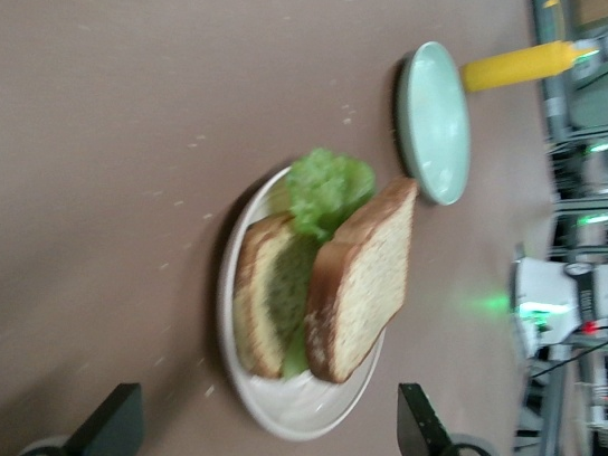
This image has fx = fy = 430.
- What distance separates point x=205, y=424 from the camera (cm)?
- 27.1cm.
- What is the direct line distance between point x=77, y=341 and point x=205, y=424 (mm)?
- 102mm.
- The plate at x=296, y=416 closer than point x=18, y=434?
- No.
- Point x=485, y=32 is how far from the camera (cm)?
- 88.4cm.
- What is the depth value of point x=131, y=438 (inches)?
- 5.5in.
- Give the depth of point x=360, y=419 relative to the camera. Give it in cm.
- 41.7cm.
